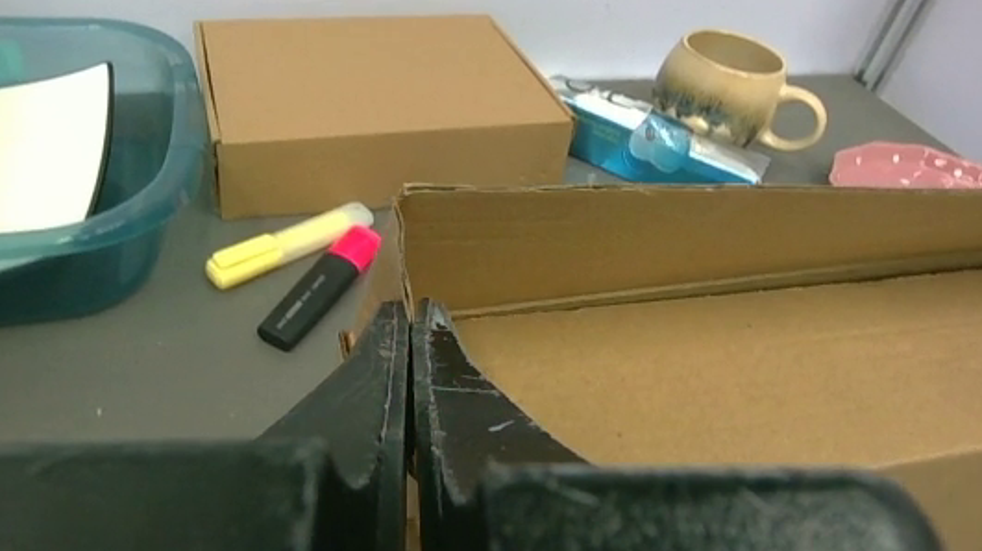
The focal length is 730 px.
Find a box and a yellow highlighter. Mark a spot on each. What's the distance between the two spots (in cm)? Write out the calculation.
Box: at (331, 113), depth ≈ 50.1 cm
Yellow highlighter: at (245, 261), depth ≈ 44.6 cm
Offset in the image plane ≈ 11.1 cm
Depth offset = 50.1 - 44.6 = 5.5 cm
Total distance = √(offset in the image plane² + depth offset²) = √(11.1² + 5.5²) = 12.4 cm
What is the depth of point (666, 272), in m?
0.207
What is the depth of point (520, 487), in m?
0.033
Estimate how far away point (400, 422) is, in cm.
8.8
